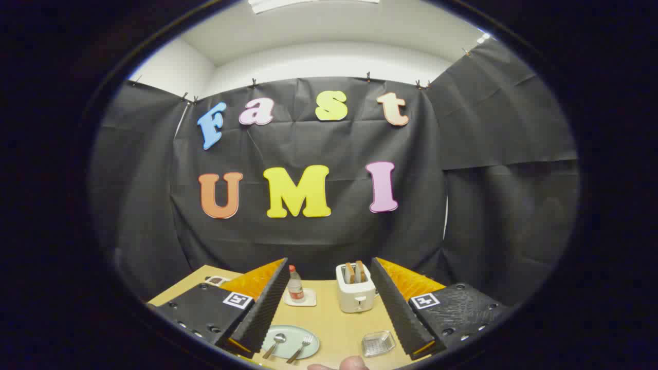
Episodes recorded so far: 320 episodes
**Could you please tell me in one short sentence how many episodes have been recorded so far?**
So far, 320 episodes have been recorded.

**Give the depth of pixel column 366, row 264 relative to the camera.**
Estimated at 0.839 meters.

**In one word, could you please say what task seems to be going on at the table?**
Breakfast

**How far is the toaster located at column 354, row 294 from me, looking through this camera?**
Maybe 0.415 meters.

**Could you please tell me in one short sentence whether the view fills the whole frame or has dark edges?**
The view is a rounded fisheye image surrounded by dark edges.

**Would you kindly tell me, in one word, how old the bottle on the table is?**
Unknown

**Estimate the real-world distance between the toaster located at column 354, row 294 and pixel column 366, row 264.**
approx 0.455 meters

**Estimate, in the real 3D scene, the distance from pixel column 280, row 70 to pixel column 412, row 170.**
1.255 meters or so.

